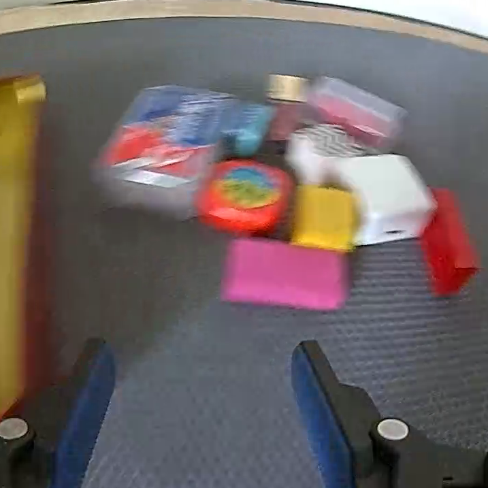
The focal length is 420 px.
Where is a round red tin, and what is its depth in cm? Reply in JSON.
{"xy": [245, 197], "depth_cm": 25.9}
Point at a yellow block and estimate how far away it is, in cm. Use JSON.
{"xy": [323, 217], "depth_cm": 24.0}
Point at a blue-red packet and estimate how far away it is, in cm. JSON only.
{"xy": [165, 144], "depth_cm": 26.6}
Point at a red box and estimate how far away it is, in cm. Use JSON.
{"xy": [449, 243], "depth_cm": 22.9}
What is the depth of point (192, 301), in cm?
24.7
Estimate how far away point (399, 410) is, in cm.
20.5
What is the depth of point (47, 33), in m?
0.440
